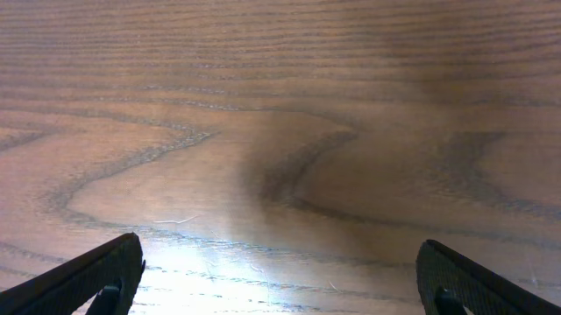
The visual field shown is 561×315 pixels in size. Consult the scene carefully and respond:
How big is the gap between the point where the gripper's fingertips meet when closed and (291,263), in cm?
6.6

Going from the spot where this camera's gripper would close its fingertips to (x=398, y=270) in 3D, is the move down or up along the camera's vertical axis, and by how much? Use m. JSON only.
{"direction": "down", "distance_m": 0.026}

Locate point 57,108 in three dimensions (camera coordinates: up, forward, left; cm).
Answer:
(3.2, 18.5, 14.5)

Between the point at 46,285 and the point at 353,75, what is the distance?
0.531 ft

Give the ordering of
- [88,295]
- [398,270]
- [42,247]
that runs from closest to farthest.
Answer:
[88,295], [398,270], [42,247]

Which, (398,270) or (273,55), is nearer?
(398,270)

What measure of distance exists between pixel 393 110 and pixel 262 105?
0.08 metres

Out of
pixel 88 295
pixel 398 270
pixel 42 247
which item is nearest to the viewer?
pixel 88 295

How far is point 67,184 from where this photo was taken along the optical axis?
0.18 m

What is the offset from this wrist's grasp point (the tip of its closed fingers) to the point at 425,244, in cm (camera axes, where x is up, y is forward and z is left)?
(0.7, -0.6, -4.7)

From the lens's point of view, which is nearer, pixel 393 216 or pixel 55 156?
pixel 393 216

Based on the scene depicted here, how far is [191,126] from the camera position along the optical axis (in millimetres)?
174

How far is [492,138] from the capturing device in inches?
6.09

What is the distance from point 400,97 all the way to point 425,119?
19 mm

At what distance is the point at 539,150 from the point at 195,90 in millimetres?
197

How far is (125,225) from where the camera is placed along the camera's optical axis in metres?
0.17

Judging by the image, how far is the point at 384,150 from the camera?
0.524 feet

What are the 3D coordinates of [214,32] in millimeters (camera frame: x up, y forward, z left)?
(79, 182, 41)

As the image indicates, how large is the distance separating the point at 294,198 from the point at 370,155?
49mm

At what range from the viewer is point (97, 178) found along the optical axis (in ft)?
0.57

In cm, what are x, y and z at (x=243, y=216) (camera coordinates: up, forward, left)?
(-3.4, 16.2, 2.0)

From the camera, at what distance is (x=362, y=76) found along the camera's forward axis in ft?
0.55

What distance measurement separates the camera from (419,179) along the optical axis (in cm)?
15.5

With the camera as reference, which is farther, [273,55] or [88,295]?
[273,55]

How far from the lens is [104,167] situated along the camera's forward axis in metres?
0.18

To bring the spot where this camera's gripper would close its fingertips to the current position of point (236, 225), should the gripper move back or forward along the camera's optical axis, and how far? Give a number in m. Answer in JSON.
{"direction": "forward", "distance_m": 0.067}

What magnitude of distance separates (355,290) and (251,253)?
5.9 cm
